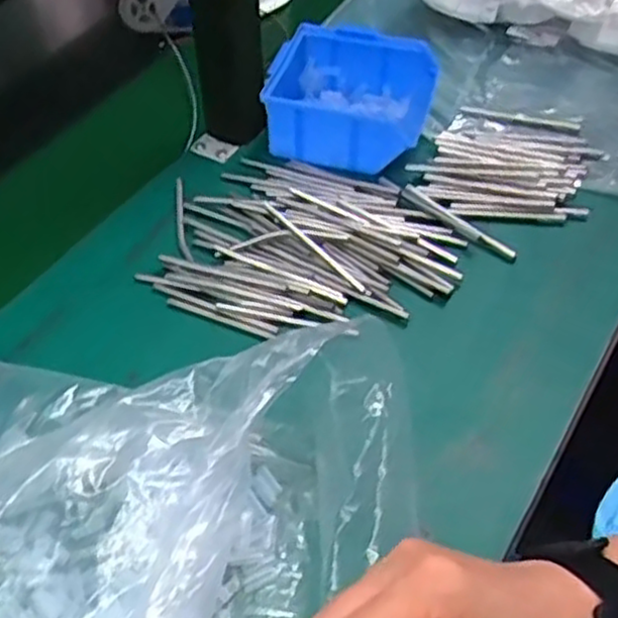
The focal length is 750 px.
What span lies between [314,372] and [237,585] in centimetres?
13.1

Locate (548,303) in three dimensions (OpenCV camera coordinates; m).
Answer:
(0.180, -0.004, 0.579)

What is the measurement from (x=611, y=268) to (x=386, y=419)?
271mm

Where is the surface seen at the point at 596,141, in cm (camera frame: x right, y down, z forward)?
(25.5, -15.0, 68.7)

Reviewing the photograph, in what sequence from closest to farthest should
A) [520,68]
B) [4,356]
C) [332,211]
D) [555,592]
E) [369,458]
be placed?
[555,592] → [369,458] → [4,356] → [332,211] → [520,68]

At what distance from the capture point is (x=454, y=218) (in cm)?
61.1

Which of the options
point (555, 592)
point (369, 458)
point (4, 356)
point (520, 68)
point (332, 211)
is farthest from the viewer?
point (520, 68)

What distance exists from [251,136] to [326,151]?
2.99 inches

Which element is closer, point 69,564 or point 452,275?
point 69,564

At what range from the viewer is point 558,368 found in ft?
1.79

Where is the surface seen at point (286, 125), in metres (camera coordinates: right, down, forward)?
(-0.020, -0.158, 0.644)

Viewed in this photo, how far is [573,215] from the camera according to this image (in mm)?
617

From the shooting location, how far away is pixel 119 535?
37.2cm

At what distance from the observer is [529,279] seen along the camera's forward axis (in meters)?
0.59

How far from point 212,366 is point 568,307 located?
11.48 inches

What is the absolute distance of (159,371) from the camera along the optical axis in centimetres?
53.9

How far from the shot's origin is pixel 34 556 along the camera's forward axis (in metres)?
0.42

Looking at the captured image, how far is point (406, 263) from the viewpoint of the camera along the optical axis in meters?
0.58

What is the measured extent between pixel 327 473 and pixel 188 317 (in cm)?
17.6

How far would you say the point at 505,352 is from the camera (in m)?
0.55

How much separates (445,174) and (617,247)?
14.7 centimetres

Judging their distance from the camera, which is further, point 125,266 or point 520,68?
point 520,68

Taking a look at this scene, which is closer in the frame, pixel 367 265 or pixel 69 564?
pixel 69 564
